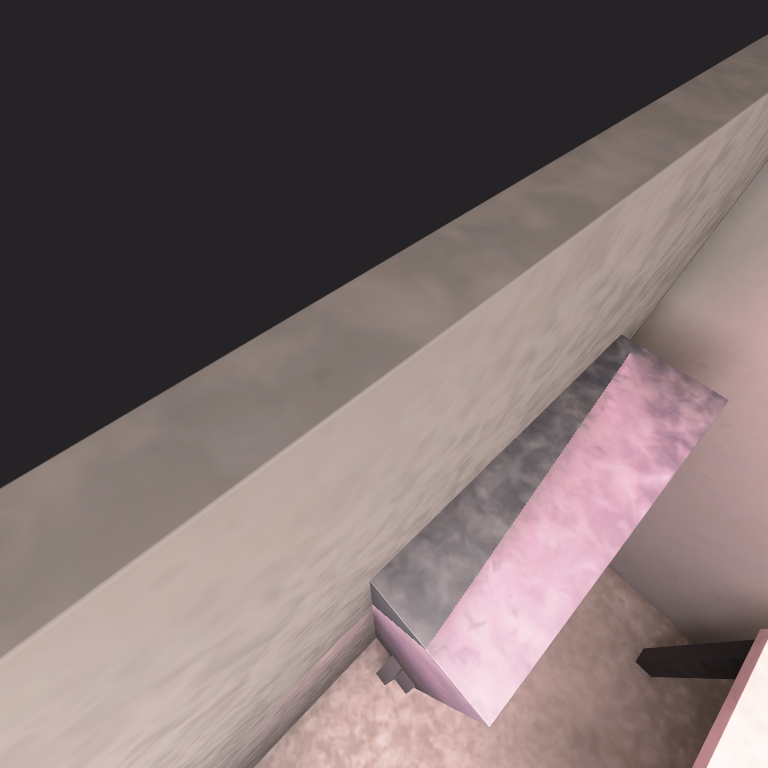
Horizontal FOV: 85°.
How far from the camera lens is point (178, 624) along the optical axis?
0.230 meters

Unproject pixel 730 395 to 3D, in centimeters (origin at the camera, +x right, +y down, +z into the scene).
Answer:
(87.1, 2.9, 104.1)

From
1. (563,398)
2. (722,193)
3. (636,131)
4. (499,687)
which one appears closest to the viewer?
(636,131)

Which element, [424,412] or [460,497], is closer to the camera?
[424,412]

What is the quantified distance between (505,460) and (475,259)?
0.531m

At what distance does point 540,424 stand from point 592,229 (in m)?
0.526

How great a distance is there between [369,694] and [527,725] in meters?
0.609

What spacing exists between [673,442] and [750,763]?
0.888 meters

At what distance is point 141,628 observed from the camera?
0.663ft

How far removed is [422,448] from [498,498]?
39.6cm

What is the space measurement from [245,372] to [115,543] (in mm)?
93

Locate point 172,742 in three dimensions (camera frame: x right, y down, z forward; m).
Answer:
(-0.201, 0.341, 0.394)

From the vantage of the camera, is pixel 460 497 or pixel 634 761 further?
pixel 634 761

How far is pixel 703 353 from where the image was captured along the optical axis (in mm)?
1033

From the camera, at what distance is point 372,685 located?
1.637 meters

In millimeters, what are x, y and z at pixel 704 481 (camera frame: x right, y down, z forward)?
(962, 293, 1243)

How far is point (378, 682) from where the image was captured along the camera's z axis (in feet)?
5.391

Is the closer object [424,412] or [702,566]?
[424,412]

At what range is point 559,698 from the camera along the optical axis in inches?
63.75

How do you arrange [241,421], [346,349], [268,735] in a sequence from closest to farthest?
[241,421], [346,349], [268,735]

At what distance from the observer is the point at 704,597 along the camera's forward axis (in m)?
1.528

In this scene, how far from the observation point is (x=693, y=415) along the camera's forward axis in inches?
30.92

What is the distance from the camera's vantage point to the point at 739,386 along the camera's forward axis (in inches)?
39.87
